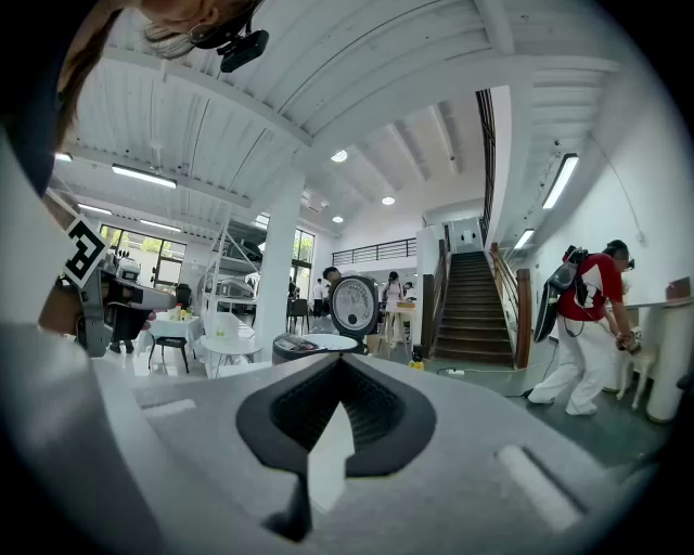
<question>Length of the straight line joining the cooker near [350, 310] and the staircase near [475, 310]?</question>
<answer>My estimate is 3.15 meters.</answer>
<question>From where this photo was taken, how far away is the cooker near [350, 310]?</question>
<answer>About 0.73 meters from the camera.</answer>
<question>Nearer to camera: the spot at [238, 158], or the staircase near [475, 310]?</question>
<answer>The spot at [238, 158], it seems.</answer>
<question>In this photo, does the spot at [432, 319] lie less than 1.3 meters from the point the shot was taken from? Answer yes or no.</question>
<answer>no</answer>
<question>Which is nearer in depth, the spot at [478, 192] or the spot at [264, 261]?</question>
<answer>The spot at [264, 261] is the nearer one.</answer>
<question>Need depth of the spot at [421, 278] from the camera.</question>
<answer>About 2.45 meters.</answer>
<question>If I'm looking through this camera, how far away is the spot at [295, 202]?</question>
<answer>Looks like 1.77 meters.</answer>
